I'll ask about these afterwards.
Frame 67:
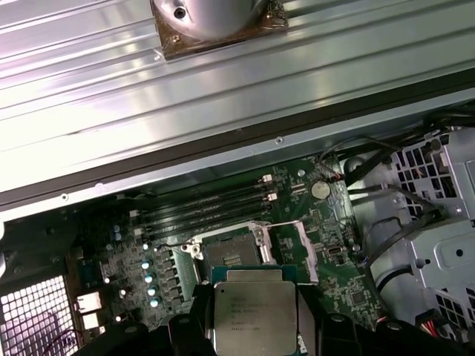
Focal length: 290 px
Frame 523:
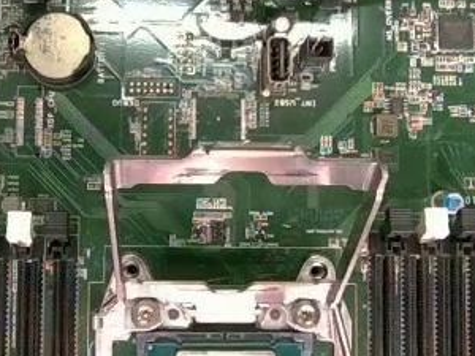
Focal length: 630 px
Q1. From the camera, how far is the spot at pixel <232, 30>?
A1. 7.6 inches

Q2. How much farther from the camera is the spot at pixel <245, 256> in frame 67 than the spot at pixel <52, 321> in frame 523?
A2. 5.5 inches

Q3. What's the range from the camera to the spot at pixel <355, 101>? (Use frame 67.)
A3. 7.2 inches

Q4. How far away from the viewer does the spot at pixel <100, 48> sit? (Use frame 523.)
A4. 7.5 inches

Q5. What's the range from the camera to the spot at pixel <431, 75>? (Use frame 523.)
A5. 7.8 inches

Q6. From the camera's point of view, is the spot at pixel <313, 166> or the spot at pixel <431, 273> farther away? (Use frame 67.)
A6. The spot at pixel <313, 166>

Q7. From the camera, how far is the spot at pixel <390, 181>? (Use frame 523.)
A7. 7.6 inches

